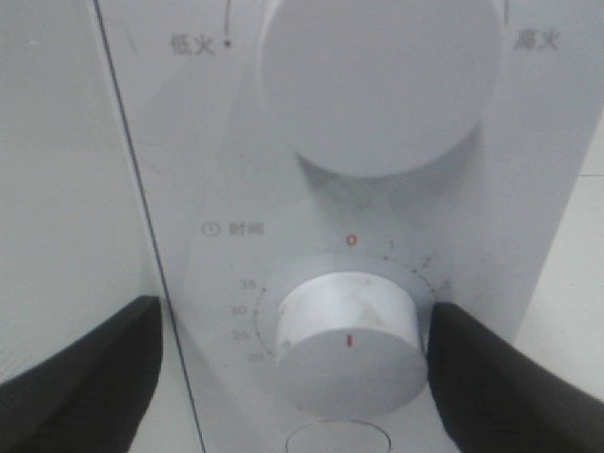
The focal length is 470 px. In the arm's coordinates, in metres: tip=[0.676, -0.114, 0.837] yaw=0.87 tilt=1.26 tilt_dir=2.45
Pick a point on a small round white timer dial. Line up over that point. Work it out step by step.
Small round white timer dial: at (351, 362)
Where the gripper would land: (302, 332)
Error right in the image ≈ 0.011 m
Error up in the image ≈ -0.012 m
Image right, in the arm's axes = (cos(yaw), sin(yaw)) = (cos(0.87), sin(0.87)) = (0.645, 0.764)
Image up, in the arm's axes = (-sin(yaw), cos(yaw)) = (-0.764, 0.645)
Move = error right × image right + error up × image up = 0.011 × (0.645, 0.764) + (-0.012) × (-0.764, 0.645) = (0.016, 0.001) m
Goal = tip + move = (0.676, -0.114) + (0.016, 0.001) = (0.692, -0.113) m
Length of the move = √(0.016² + 0.001²) = 0.016 m
Lined up before the move (within 0.02 m)? 0.016 < 0.02, so yes
